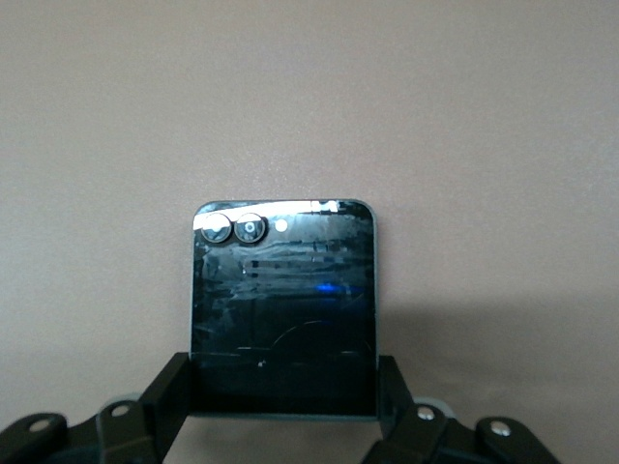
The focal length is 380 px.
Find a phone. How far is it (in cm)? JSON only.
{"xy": [284, 309], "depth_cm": 14.9}
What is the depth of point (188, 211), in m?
0.171
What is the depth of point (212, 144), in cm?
17.3
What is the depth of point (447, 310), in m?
0.154
